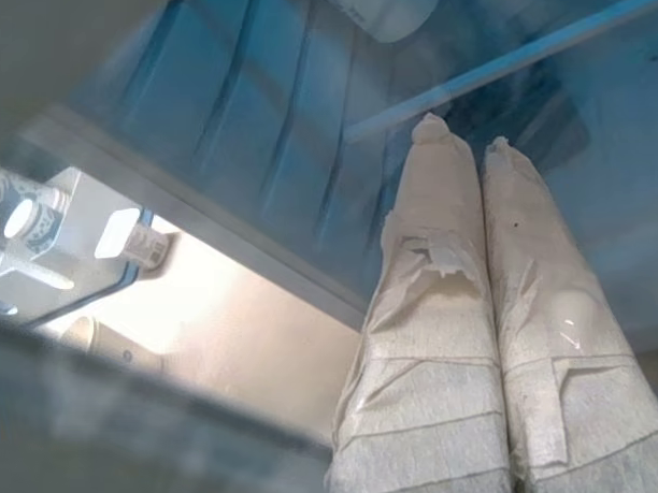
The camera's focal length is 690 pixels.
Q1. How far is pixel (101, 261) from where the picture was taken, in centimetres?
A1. Its depth is about 95.1 cm.

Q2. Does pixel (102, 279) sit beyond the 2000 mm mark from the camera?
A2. No

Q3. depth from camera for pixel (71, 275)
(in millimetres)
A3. 936 mm or so.

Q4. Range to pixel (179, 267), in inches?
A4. Estimated at 36.0 in.

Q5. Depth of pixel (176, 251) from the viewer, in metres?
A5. Looks like 0.933 m.

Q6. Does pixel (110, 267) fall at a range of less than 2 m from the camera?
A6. Yes

